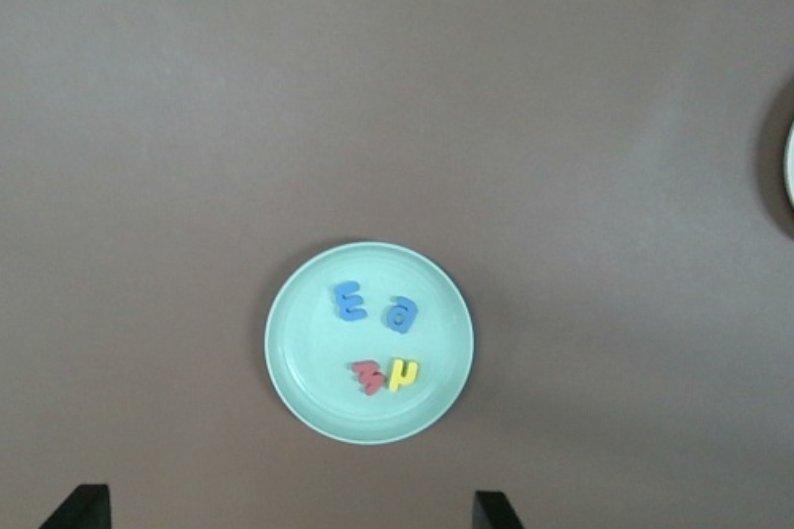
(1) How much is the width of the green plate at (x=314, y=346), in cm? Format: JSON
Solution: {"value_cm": 20.0}
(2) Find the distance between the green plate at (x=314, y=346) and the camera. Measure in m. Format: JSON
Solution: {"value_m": 0.613}
